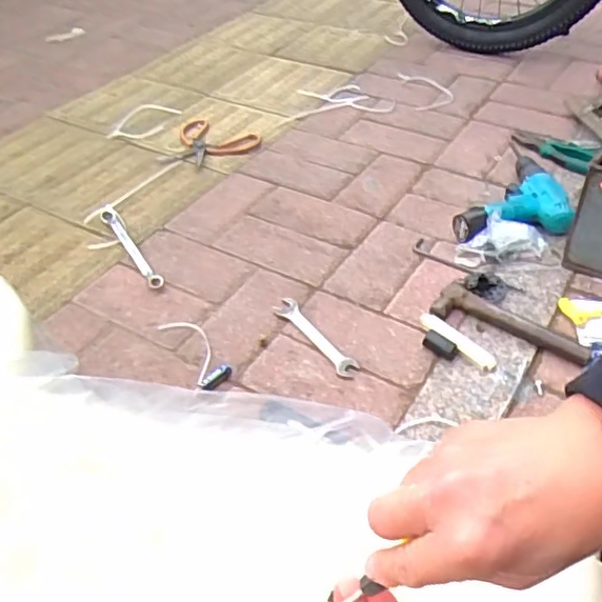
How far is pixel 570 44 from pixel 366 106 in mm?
558

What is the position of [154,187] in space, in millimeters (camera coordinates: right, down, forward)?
(-242, -187, 1020)

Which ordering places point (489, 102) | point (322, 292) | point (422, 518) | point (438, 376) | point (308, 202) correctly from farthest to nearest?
point (489, 102), point (308, 202), point (322, 292), point (438, 376), point (422, 518)

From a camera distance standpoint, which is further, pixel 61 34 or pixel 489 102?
pixel 61 34

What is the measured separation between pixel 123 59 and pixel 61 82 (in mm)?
152

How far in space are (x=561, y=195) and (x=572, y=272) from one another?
130 mm

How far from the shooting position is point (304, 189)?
1.034m

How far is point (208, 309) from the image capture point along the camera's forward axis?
83.2 cm

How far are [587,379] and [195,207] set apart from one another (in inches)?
30.62

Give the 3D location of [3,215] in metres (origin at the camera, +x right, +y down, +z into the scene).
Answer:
(-0.458, -0.132, 0.952)

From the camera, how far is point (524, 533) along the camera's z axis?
0.258 meters

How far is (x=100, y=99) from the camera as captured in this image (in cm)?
122.0

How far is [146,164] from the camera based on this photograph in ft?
3.496

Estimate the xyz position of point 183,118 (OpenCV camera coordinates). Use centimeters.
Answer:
(-22.3, -34.6, 117.2)

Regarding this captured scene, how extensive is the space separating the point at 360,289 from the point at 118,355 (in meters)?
0.332

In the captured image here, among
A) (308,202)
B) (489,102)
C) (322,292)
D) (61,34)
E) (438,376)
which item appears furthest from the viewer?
(61,34)

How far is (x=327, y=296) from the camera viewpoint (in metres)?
0.849

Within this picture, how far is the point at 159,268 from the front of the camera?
889mm

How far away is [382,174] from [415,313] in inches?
13.51

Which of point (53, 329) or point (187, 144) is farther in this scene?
point (187, 144)

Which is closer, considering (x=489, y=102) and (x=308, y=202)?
(x=308, y=202)

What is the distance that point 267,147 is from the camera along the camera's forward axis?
3.686 feet

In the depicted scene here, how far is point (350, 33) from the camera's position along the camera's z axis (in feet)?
4.801
